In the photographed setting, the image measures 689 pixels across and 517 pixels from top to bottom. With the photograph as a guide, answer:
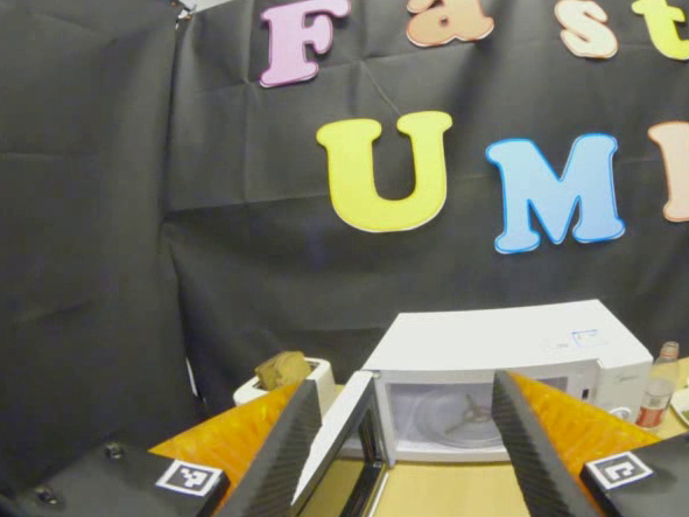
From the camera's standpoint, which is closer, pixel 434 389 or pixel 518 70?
pixel 434 389

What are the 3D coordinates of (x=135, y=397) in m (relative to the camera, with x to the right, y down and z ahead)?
(-0.608, 0.466, 0.883)

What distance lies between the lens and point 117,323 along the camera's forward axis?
866 mm

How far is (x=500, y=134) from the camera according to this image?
851mm

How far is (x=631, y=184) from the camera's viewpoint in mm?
760

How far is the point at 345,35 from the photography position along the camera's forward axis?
933 mm

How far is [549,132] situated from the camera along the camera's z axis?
0.81 metres

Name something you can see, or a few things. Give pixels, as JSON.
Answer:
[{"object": "door", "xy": [346, 476]}]

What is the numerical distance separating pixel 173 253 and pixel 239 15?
36.58 inches

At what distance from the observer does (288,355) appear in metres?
0.75

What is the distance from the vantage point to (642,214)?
0.76m

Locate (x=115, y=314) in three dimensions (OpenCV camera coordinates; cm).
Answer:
(-62.1, 19.0, 86.6)

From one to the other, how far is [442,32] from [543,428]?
3.689ft

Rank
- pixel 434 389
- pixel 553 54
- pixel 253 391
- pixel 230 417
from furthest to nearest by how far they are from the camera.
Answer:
pixel 553 54 > pixel 253 391 > pixel 434 389 > pixel 230 417

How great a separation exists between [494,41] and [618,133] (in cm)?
46.3

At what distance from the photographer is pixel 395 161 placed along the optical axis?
0.93 meters

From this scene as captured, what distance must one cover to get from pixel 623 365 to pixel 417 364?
30.6 centimetres

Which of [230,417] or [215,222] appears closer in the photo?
[230,417]
